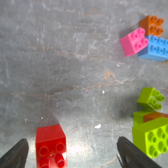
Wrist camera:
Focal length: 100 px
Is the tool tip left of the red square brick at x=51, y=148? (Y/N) N
